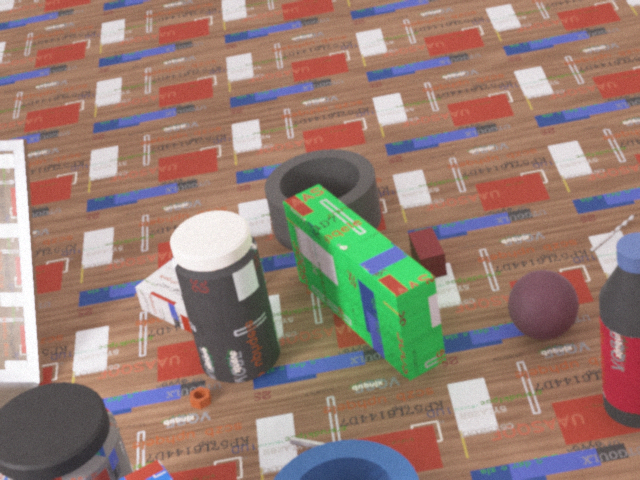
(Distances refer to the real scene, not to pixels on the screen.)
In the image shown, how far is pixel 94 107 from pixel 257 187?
0.29 meters

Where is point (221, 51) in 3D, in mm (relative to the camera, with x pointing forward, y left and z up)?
(1581, 117, 225)

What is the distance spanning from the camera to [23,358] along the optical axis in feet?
3.69

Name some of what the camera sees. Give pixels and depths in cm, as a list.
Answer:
- box (366,281): 105.6 cm
- nut (202,395): 109.2 cm

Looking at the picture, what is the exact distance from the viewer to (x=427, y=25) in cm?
155.1

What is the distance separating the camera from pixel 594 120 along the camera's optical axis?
1334 mm

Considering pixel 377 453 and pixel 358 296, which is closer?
pixel 377 453

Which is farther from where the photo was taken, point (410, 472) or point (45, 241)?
point (45, 241)

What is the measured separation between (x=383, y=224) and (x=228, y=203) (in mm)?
167

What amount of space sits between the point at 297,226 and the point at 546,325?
23.2cm

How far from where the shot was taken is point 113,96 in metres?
1.53

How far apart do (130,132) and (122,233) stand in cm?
19.3

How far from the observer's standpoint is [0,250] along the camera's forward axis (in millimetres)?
1120

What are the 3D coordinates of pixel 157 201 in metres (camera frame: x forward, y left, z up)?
(1.341, 0.164, 0.039)

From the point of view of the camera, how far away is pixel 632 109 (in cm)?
133.9

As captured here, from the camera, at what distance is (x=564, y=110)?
1357 millimetres

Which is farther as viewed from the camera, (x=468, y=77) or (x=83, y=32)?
(x=83, y=32)

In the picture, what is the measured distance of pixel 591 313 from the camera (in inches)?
43.35
